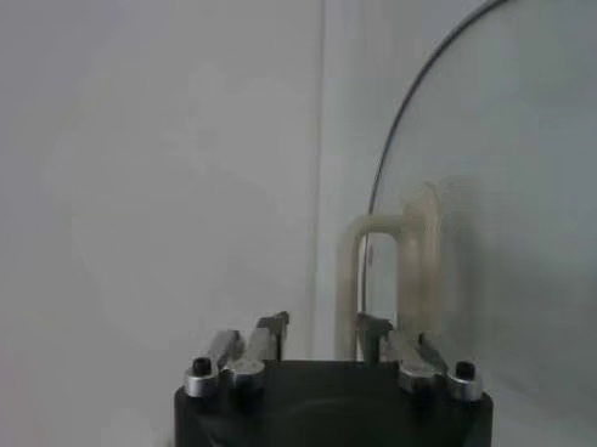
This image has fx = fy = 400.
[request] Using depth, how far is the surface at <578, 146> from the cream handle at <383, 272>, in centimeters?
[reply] 21.5 cm or so.
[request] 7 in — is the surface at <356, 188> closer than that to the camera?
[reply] no
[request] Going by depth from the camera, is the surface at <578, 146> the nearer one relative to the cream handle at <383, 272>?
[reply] yes
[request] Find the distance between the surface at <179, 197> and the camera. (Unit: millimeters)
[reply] Roughly 512 mm from the viewpoint.
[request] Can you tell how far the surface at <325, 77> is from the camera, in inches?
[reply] Around 19.7 in.
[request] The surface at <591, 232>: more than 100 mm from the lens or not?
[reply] yes
